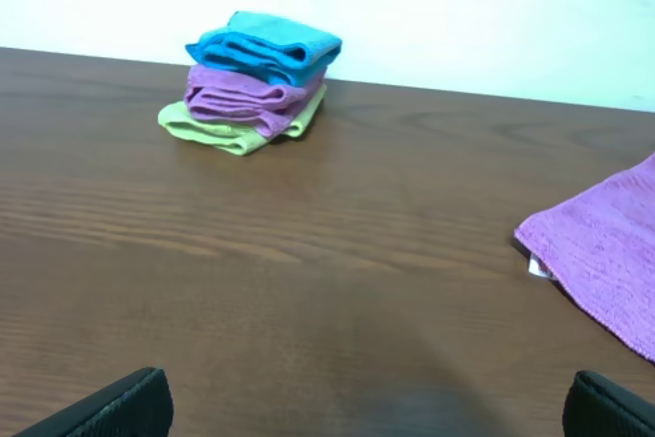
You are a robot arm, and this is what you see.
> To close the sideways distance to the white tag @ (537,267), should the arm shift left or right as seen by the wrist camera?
right
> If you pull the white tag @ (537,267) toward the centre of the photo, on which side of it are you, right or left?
left
